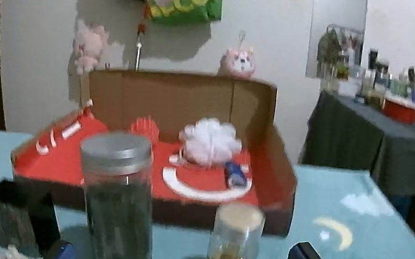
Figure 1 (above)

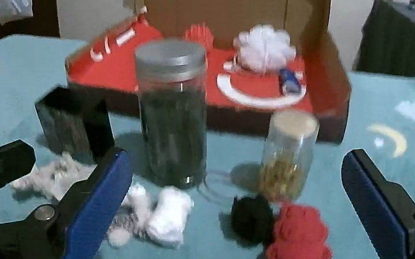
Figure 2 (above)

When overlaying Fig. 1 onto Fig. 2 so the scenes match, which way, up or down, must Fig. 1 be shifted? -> Up.
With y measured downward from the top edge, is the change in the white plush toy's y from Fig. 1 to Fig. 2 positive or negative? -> Negative.
